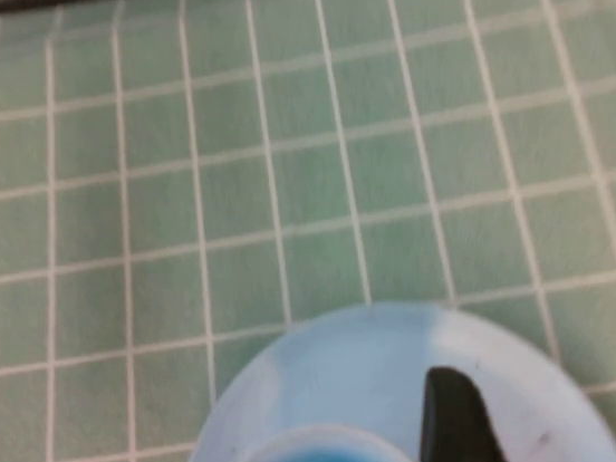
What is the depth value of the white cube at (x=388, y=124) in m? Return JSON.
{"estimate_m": null}

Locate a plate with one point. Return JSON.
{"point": [385, 355]}

